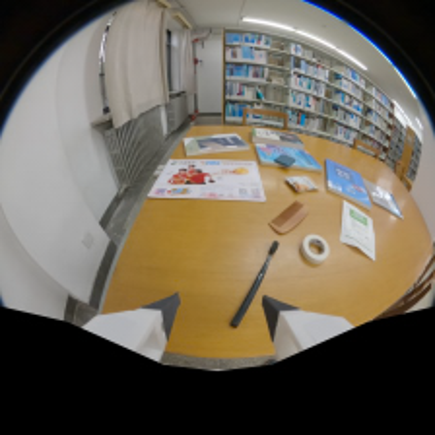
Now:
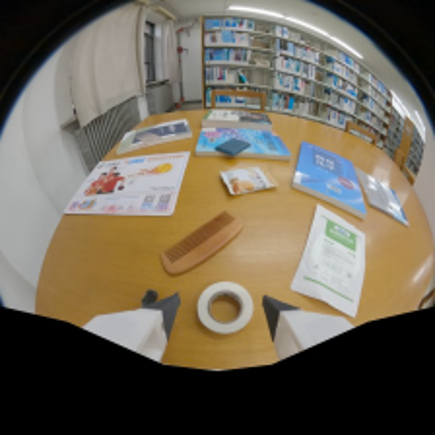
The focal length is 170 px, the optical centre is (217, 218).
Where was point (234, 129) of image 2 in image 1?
[278, 146]
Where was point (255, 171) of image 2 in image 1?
[304, 178]
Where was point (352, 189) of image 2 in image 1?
[362, 192]
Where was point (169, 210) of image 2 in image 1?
[263, 198]
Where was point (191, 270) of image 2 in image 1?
[290, 231]
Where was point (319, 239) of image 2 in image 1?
[348, 218]
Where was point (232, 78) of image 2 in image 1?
[250, 94]
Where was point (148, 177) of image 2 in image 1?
[233, 176]
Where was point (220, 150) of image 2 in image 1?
[278, 162]
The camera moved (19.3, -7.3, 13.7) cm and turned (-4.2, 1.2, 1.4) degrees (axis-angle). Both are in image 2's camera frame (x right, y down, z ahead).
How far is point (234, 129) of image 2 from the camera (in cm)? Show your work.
Match in image 1: (278, 146)
Lens distortion: too large to triangulate
Depth by eye ≈ 52.0 cm
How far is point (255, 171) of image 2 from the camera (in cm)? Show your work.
Match in image 1: (304, 178)
Lens distortion: too large to triangulate
Depth by eye ≈ 35.4 cm
